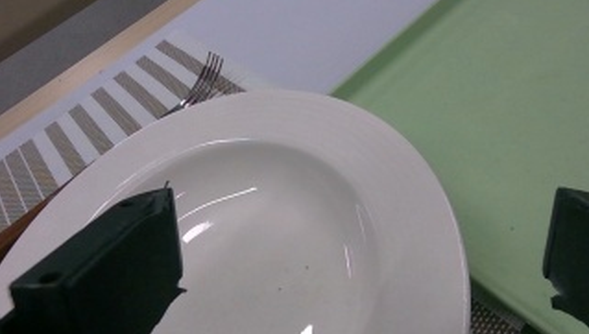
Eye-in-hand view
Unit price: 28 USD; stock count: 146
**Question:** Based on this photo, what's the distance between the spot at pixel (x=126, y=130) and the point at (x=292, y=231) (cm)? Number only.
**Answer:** 18

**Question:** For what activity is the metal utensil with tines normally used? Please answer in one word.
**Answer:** Eating

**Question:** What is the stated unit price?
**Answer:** The stated unit price is 28 USD.

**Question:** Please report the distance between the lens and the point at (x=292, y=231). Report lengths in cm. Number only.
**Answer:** 20

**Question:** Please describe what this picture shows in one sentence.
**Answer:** The picture shows a large white dish with a wide rim between two dark gripper fingers, with a fork on a striped mat behind it and a flat green surface to the right.

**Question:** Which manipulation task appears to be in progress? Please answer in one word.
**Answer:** Grasping

